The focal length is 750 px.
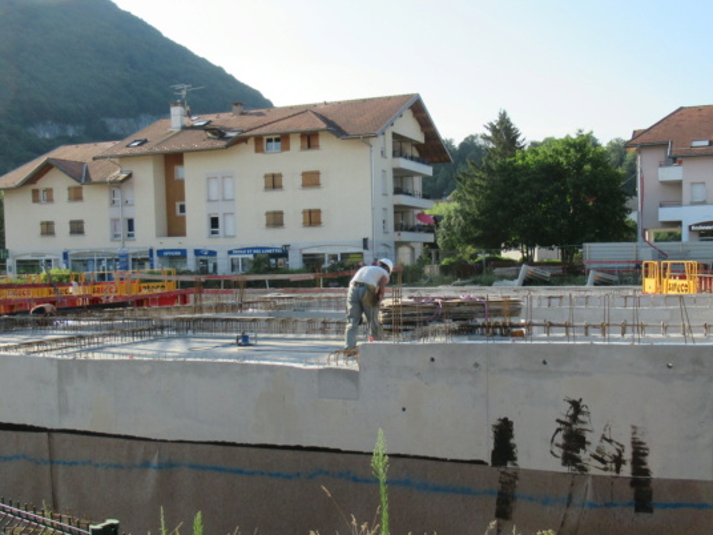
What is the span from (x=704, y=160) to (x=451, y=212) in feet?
54.9

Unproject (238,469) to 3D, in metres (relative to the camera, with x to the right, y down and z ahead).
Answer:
(-1.56, 2.69, 10.00)

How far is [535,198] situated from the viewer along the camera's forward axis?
40380 millimetres

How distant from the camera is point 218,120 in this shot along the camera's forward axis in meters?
46.5

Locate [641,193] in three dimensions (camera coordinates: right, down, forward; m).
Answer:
(16.12, -4.18, 41.39)

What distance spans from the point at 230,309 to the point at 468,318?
268 inches

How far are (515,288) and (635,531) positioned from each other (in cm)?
1454

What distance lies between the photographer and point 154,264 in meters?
44.4

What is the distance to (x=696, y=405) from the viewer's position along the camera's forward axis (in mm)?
7778

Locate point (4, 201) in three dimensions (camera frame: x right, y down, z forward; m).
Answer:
(-22.24, -4.13, 49.52)

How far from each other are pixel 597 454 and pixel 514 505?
3.71ft

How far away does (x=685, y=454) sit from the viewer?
25.5 ft

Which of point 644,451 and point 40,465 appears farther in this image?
point 40,465

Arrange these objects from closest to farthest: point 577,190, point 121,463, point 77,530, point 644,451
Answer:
point 77,530, point 644,451, point 121,463, point 577,190

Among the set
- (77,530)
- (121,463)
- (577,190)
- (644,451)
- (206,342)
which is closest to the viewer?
(77,530)

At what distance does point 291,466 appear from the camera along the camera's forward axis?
9.70 meters

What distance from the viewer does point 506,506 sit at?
8.45m

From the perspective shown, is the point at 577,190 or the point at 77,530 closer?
the point at 77,530

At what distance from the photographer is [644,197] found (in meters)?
41.5

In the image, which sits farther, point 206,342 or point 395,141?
point 395,141

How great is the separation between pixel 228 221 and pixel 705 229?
2655 cm

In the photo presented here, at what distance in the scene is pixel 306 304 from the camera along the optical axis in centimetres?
1903

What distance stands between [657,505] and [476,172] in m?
39.3
